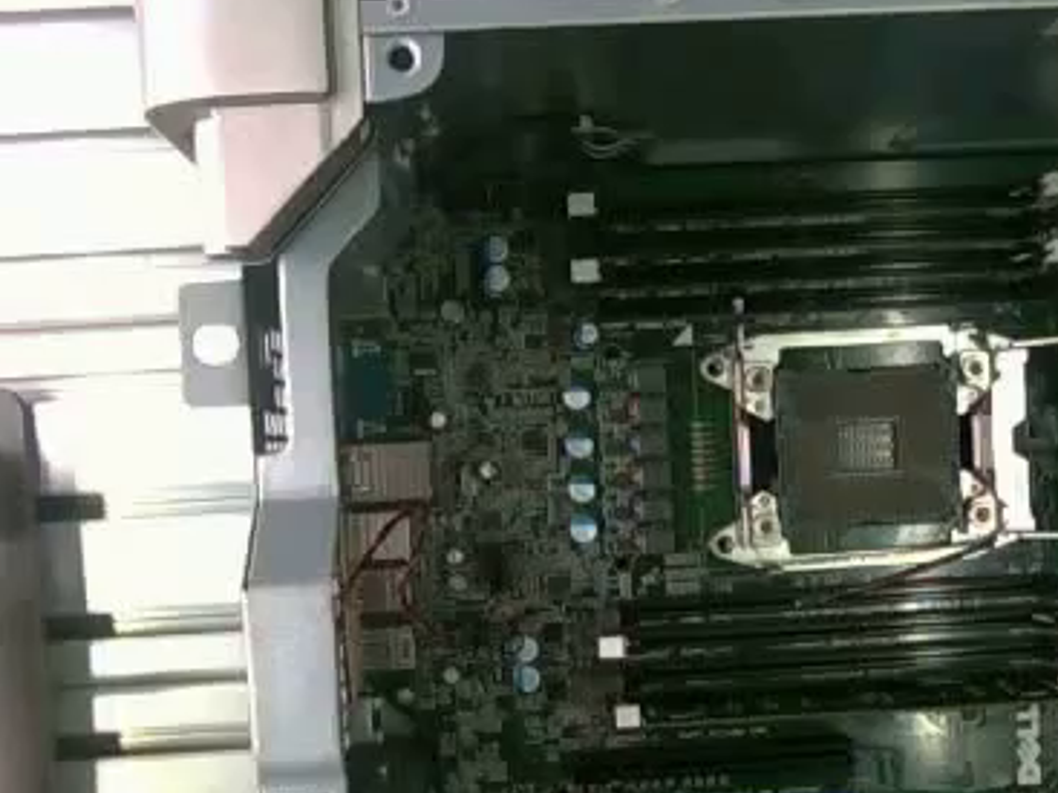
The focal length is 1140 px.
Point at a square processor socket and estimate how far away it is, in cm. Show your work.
Pixel: (866, 433)
Opposite edges: (776, 457), (958, 457)
Span in the image = 958 − 776 = 182 px
Actual span ≈ 5.8 cm
Distance = focal length × actual span / span in the image = 1140 × 5.8 / 182 = 36.3 cm
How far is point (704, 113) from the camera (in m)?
0.30
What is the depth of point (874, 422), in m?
0.36
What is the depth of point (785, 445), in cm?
35.8
